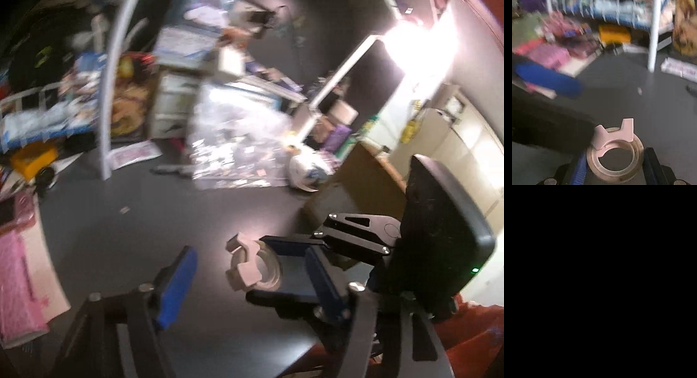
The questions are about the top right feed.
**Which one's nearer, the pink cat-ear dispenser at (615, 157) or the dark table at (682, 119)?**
the pink cat-ear dispenser

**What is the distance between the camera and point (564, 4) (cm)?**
41.4 cm

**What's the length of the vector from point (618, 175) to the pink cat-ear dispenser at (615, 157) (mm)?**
81 mm

